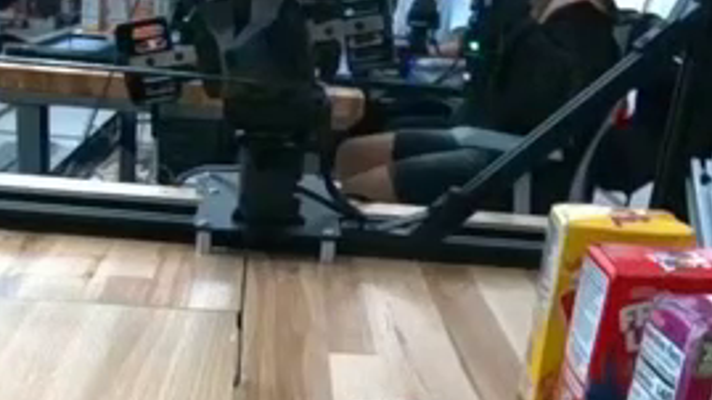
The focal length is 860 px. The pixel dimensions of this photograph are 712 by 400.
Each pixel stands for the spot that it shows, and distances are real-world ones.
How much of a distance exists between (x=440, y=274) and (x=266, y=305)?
0.183 m

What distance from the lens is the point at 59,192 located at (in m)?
0.804

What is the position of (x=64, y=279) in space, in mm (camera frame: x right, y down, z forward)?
(-223, 61, 646)

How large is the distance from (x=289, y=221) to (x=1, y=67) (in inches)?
47.79

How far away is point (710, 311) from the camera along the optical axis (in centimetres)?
35.3

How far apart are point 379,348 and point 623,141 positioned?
39.6cm

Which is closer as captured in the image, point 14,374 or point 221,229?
point 14,374

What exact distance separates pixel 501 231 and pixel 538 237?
0.036m

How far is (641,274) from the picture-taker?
0.406 m

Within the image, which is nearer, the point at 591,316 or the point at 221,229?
the point at 591,316

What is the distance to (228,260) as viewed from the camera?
727mm

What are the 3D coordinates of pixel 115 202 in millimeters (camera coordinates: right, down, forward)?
(-225, 3, 795)

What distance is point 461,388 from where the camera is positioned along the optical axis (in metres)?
0.538

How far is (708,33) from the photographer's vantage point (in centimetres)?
74.6

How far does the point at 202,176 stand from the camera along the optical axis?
884mm

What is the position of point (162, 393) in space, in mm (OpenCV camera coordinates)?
(-92, 92, 398)

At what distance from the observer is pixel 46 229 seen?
75.0cm

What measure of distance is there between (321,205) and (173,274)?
0.170m

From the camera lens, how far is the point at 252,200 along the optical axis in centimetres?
74.9

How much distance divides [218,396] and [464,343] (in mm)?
250
